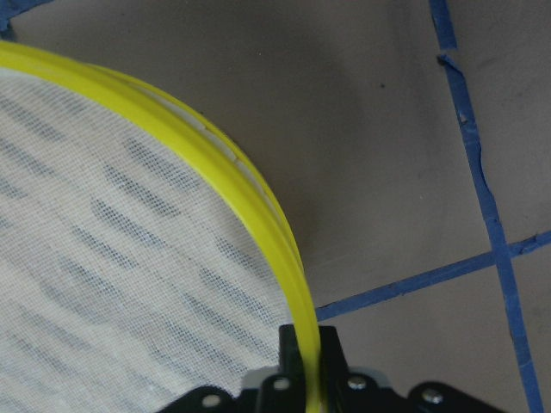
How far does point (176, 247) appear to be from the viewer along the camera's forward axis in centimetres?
16.2

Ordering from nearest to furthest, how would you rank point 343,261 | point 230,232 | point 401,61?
1. point 230,232
2. point 401,61
3. point 343,261

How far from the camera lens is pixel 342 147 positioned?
24.3cm

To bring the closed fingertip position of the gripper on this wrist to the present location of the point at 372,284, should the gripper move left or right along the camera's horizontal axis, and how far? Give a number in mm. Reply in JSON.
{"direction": "right", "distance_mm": 50}

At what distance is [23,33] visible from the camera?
0.228 metres

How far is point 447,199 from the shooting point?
25.1cm

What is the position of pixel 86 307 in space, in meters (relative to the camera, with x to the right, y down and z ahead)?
(-0.079, 0.042, 0.165)

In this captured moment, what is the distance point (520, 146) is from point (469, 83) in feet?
0.167

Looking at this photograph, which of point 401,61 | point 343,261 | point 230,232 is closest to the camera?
point 230,232

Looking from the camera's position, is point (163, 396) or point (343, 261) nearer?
point (163, 396)

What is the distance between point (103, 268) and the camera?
16.2 cm

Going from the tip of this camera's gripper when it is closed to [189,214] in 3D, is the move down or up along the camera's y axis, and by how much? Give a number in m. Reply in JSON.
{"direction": "up", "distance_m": 0.054}

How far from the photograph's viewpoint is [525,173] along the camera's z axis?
248mm

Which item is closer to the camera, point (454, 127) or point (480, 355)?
point (454, 127)

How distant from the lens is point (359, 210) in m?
0.251

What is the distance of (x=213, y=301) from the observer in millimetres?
167

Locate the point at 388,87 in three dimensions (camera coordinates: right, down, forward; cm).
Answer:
(6.6, -7.1, 23.7)

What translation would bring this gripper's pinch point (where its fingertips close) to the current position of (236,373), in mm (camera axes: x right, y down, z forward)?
(-29, 14, 11)

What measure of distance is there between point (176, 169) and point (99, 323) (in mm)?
74

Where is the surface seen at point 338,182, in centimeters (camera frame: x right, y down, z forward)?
(3.8, -1.5, 24.8)

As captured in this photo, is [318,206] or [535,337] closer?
[318,206]

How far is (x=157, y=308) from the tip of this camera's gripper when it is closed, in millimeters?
64

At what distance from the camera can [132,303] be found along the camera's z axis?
16.6 cm

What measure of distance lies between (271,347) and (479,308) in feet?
0.550

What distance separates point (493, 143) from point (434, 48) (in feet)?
0.223

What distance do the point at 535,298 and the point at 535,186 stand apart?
0.249ft

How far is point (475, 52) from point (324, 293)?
0.173m
